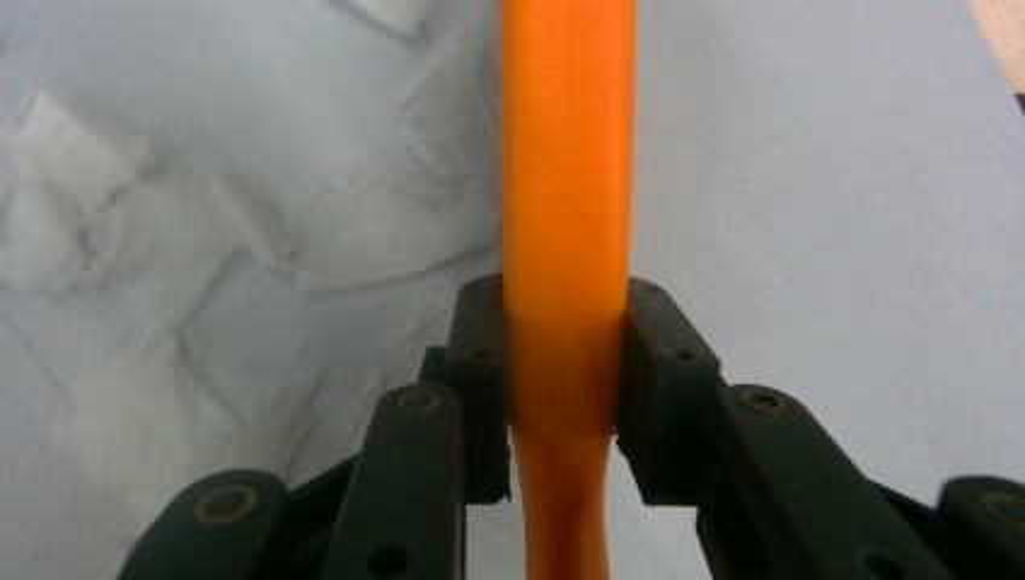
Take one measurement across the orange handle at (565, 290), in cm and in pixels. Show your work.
Physical size ≈ 2.0 cm
Endpoints: (506, 290), (624, 290)
Size in pixels = 624 - 506 = 118 px
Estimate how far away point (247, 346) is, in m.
0.143
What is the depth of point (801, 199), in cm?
16.7
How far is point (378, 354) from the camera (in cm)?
14.9
